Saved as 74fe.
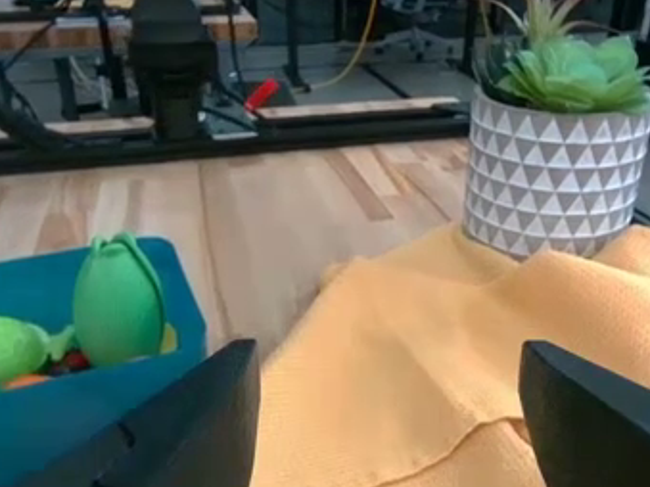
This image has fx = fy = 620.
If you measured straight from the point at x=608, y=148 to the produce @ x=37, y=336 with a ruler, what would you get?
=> 372 mm.
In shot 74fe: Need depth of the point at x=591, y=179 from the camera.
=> 424 mm.
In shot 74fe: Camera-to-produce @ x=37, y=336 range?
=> 337 mm.
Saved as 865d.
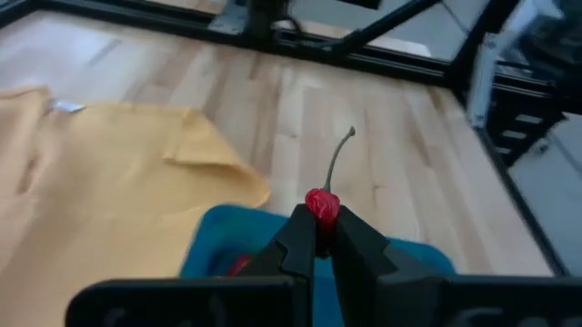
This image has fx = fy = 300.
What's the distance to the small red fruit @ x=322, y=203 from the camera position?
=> 100 mm.
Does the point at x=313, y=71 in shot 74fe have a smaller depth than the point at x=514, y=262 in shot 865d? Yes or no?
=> No.
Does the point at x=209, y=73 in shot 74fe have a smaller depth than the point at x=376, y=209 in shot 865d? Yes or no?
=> No.
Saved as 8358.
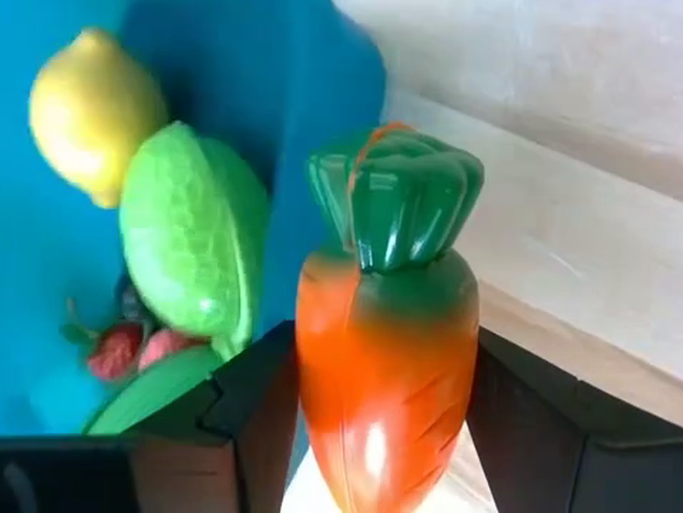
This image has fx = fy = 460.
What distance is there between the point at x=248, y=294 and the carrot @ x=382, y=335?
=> 69 mm.
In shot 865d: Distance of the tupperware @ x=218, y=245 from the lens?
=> 229 mm.
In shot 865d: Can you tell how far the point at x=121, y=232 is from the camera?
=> 254 mm.
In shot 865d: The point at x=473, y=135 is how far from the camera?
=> 457 mm.
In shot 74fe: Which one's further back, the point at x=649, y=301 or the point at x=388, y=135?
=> The point at x=388, y=135.
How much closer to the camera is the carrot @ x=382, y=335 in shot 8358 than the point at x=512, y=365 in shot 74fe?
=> 278 mm.
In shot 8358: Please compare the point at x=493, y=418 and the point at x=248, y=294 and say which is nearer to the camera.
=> The point at x=493, y=418.
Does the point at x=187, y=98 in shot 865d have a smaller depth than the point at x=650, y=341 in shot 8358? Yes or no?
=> No.
